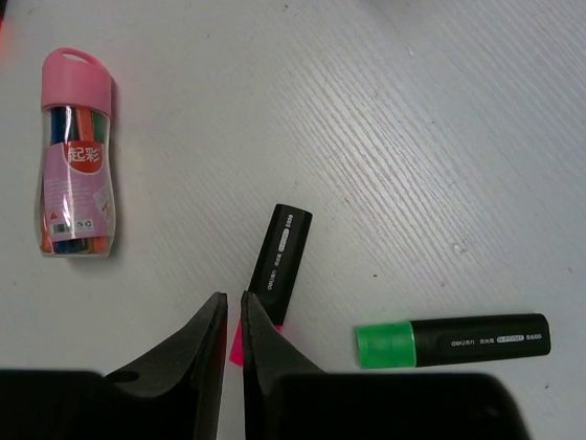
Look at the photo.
In the real world, the longest dimension of the green-ended marker at 424,343 is about 10 centimetres.
